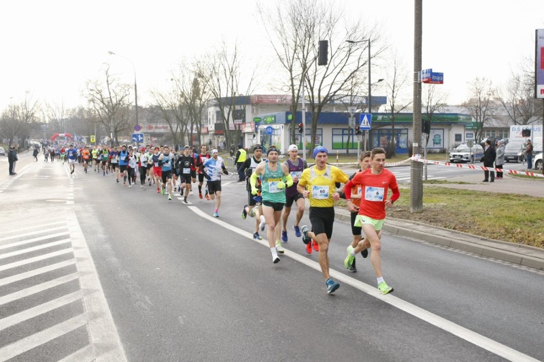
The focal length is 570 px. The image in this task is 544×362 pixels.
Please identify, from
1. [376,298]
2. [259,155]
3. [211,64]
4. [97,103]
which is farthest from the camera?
[97,103]

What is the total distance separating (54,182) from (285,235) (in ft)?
67.3

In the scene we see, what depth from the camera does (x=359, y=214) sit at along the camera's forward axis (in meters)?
6.93

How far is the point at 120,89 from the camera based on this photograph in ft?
221

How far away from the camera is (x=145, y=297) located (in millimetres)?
6442

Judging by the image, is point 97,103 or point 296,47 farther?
point 97,103

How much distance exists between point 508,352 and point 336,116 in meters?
54.0

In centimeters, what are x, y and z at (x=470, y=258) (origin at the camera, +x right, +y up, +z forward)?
(312, -121, 892)

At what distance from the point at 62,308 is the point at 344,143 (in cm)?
5432

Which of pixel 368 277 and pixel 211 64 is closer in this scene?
pixel 368 277

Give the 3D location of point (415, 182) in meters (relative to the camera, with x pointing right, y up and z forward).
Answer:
(3.33, -0.04, 13.13)

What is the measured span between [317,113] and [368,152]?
3427 cm

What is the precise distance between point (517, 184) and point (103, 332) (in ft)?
60.0

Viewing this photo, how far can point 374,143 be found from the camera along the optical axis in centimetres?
5913

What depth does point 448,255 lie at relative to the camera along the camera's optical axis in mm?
9141

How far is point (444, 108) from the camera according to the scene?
77.9 metres

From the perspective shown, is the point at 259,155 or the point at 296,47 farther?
the point at 296,47

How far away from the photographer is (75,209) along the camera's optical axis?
51.7 ft

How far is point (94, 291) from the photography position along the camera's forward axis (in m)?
6.68

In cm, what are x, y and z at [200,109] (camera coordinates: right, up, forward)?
(-792, 800, 6314)

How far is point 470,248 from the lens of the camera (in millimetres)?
9508

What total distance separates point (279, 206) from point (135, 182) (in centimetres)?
2033

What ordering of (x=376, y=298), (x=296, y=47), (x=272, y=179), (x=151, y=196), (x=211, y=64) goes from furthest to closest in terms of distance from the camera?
(x=211, y=64), (x=296, y=47), (x=151, y=196), (x=272, y=179), (x=376, y=298)
